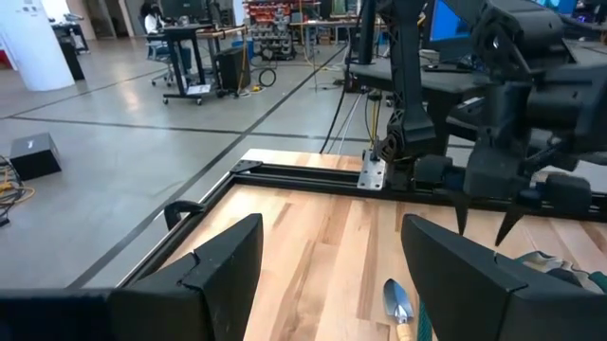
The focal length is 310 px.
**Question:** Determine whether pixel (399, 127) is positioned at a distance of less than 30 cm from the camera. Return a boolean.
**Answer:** false

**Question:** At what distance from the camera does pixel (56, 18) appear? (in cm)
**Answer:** approx. 515 cm

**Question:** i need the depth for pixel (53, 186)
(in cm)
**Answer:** approx. 253 cm

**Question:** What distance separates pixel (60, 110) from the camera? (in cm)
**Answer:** approx. 430 cm

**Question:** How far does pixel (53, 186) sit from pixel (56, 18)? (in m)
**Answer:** approx. 4.35 m

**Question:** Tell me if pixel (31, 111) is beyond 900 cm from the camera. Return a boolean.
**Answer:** false

